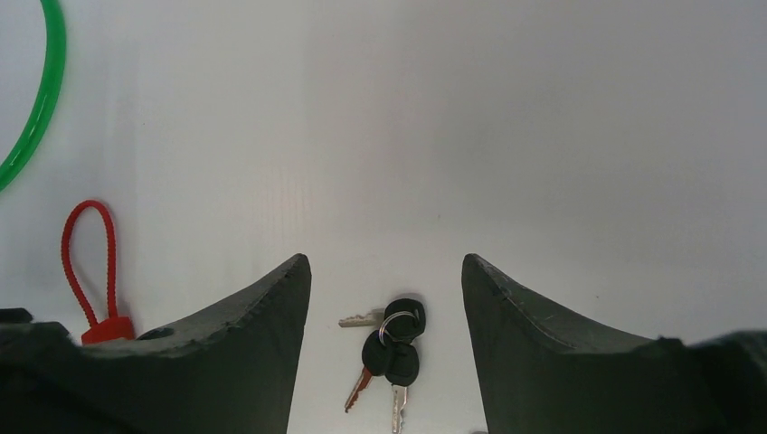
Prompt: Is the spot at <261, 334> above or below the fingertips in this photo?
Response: below

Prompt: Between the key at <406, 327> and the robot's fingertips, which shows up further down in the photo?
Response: the key at <406, 327>

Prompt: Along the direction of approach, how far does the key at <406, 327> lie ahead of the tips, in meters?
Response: 0.010 meters

